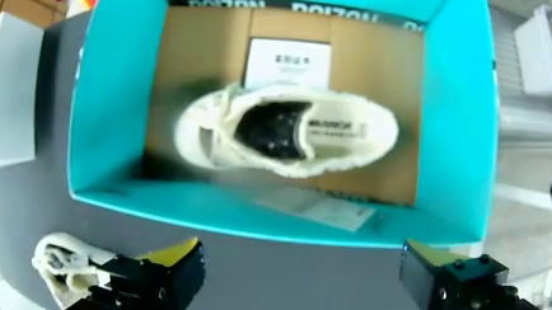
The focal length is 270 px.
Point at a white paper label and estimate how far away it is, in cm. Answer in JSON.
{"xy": [276, 60], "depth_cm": 34.0}
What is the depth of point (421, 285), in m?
0.09
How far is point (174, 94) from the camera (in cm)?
33.9
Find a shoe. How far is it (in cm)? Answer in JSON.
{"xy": [288, 130], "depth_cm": 26.0}
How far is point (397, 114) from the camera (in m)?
0.34
